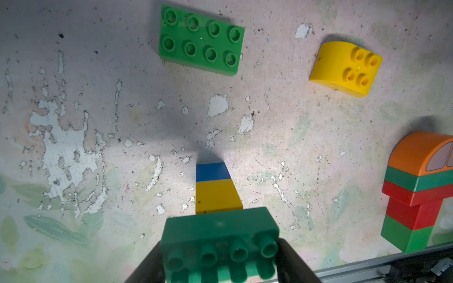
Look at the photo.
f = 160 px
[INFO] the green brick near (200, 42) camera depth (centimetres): 12.5
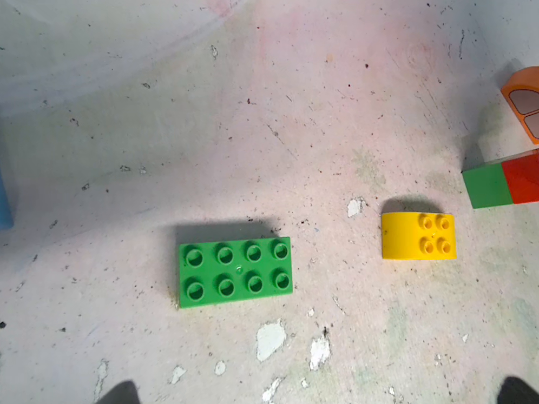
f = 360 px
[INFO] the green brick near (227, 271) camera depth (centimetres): 20.1
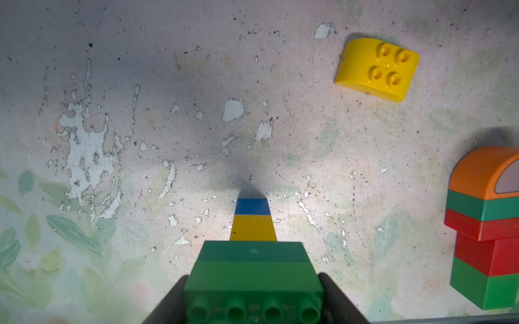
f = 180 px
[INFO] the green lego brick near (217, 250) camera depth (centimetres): 8.6
